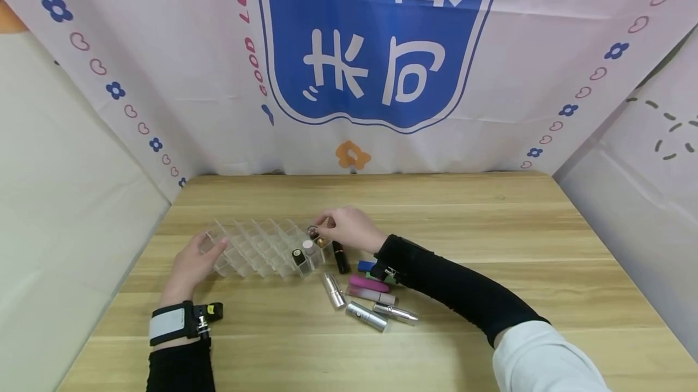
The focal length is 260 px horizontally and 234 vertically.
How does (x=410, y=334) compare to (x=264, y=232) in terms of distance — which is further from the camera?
(x=264, y=232)

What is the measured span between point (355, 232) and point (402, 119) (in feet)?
1.015

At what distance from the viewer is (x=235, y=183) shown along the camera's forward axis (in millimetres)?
681

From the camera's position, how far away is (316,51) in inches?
18.31

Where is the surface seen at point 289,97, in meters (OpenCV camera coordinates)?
(-0.136, -0.221, 0.527)

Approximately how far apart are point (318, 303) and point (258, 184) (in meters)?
0.368

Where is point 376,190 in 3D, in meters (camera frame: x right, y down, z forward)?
(0.047, -0.016, 0.658)

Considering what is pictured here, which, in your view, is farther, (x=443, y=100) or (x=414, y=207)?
(x=414, y=207)

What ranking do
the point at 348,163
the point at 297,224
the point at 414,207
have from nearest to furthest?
1. the point at 297,224
2. the point at 414,207
3. the point at 348,163

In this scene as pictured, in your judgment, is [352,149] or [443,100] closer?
[443,100]

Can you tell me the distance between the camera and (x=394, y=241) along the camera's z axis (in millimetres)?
421

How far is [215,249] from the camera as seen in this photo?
1.554 ft

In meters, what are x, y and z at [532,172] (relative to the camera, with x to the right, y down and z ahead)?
(0.496, -0.078, 0.745)

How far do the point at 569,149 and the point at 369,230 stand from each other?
1.981 feet

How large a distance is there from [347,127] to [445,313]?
0.465 metres

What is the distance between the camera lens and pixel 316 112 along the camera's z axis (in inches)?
22.18

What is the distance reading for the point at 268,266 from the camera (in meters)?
0.523

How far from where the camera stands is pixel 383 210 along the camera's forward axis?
0.612 metres

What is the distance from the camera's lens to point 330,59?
1.574 ft

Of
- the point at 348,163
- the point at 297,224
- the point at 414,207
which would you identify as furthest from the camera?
the point at 348,163

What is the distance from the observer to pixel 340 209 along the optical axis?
1.511ft

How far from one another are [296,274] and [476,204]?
0.460m

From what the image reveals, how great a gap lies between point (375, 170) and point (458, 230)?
27.4 centimetres
